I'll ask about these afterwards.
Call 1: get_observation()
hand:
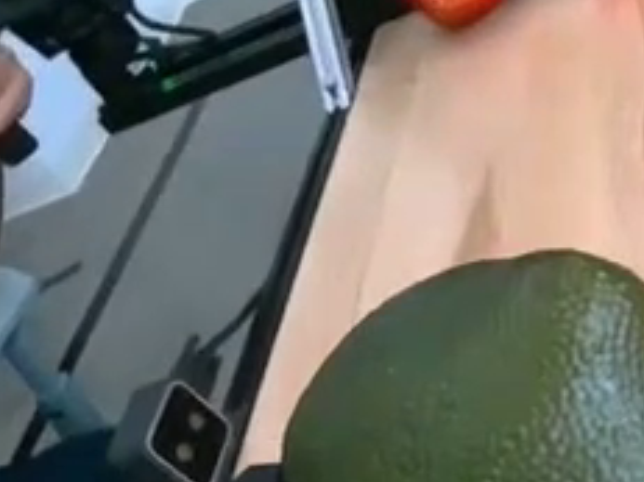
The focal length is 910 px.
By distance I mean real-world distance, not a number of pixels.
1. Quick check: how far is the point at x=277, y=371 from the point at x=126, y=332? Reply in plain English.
Best guess: 74.6 inches.
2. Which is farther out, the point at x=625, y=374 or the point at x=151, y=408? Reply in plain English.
The point at x=151, y=408 is further.
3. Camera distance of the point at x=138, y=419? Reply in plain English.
I'd estimate 16.7 inches.
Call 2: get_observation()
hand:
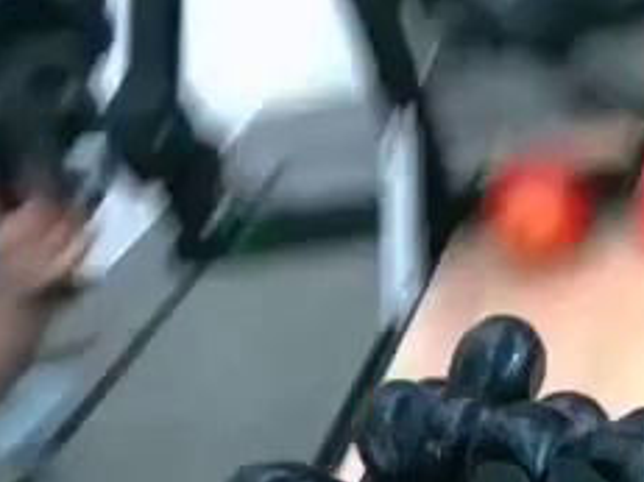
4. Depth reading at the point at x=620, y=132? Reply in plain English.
Close to 26.3 inches.
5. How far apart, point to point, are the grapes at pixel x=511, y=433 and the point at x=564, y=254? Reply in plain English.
21.1 inches or so.
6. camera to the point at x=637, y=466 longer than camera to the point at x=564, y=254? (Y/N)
N
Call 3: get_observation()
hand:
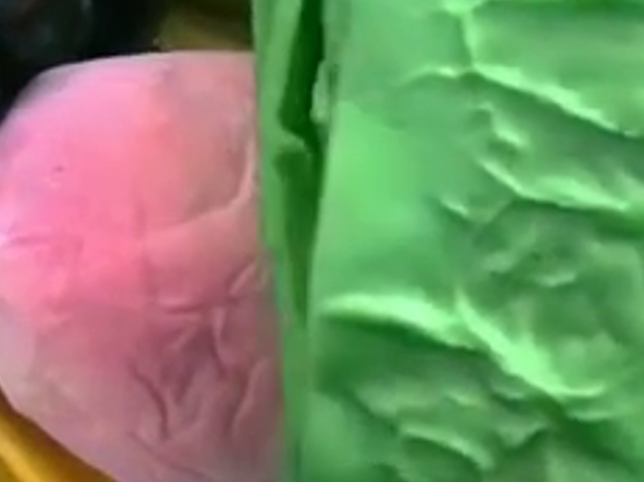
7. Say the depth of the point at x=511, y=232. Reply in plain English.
I'd say 2.5 inches.
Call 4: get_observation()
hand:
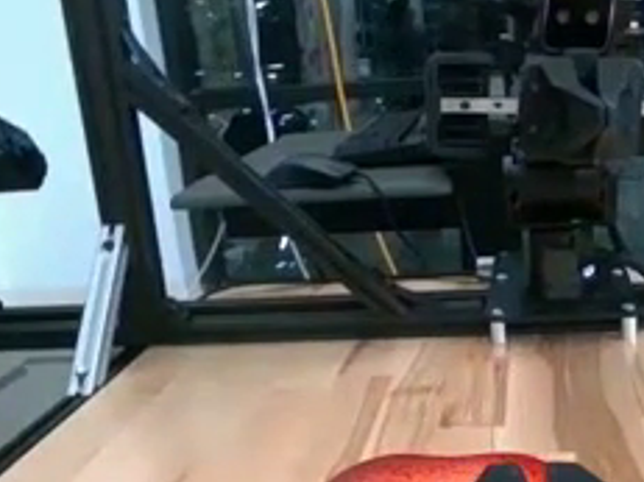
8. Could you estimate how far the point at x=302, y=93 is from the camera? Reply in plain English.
149.5 inches.
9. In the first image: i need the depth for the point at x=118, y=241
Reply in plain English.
Maybe 107.2 inches.
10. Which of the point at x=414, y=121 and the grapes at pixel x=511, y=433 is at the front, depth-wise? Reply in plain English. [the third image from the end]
Looks like the grapes at pixel x=511, y=433.
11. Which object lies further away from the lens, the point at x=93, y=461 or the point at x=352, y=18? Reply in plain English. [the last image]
The point at x=352, y=18, it's more distant.
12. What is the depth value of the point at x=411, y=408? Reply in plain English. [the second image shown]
It's 5.5 inches away.
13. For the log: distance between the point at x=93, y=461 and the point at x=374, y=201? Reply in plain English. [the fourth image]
approx 23.0 inches
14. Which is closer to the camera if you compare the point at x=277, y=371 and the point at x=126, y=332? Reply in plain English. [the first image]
I'd say the point at x=277, y=371.
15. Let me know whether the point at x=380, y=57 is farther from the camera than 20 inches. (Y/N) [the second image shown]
Y
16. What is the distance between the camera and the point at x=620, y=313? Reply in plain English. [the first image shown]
It's 3.6 inches away.
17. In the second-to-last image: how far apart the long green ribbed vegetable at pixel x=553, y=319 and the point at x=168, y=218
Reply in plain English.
Straight line: 3.0 inches.
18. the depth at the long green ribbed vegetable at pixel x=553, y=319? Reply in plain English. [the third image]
2.5 inches from the camera.
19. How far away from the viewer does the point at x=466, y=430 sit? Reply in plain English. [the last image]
About 22.3 inches from the camera.
